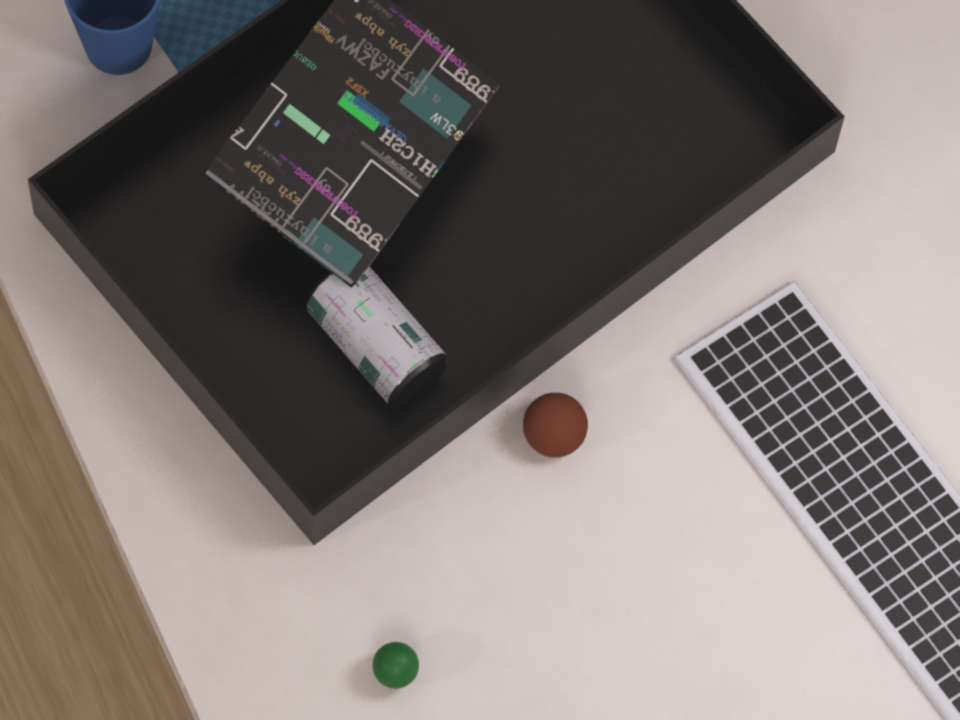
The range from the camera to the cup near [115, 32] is three hundred forty-four centimetres.
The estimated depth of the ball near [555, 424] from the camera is three hundred thirty-seven centimetres.
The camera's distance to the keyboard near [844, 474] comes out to three hundred forty-one centimetres.
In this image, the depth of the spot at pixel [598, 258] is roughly three hundred forty-nine centimetres.
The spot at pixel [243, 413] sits three hundred forty-two centimetres from the camera.
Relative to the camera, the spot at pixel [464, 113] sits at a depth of three hundred forty-six centimetres.
